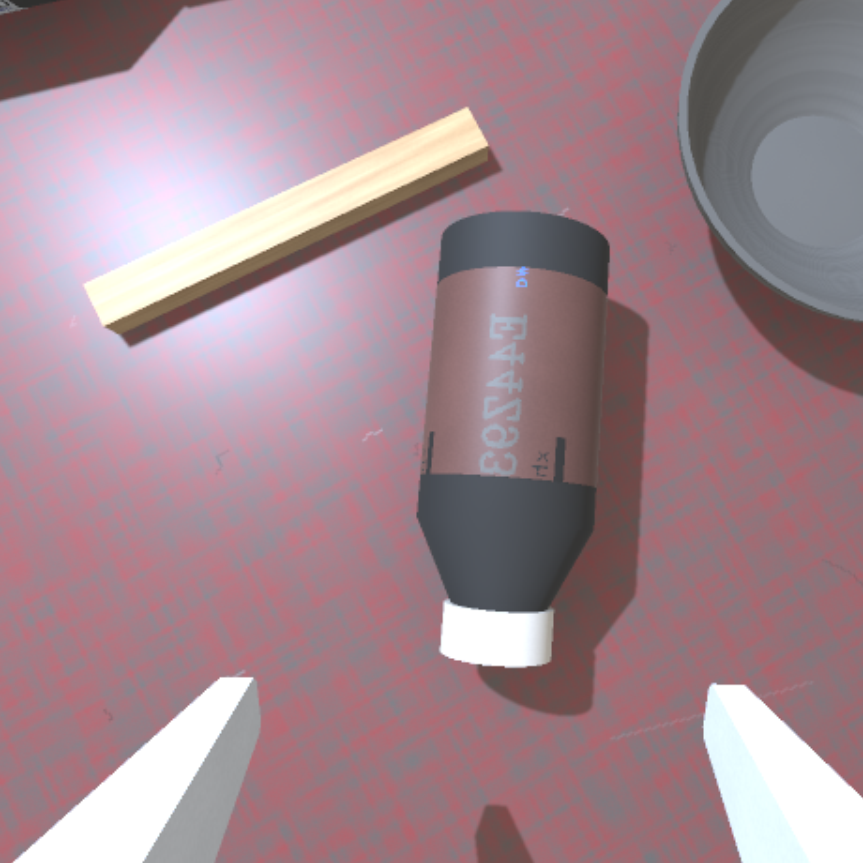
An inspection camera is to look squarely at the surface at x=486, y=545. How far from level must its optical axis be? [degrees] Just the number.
60
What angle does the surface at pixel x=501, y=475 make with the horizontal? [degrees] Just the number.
8
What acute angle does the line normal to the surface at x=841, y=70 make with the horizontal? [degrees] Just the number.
55
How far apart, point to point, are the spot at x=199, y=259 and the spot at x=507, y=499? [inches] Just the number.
5
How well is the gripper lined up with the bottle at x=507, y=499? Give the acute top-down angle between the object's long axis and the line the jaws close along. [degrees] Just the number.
87
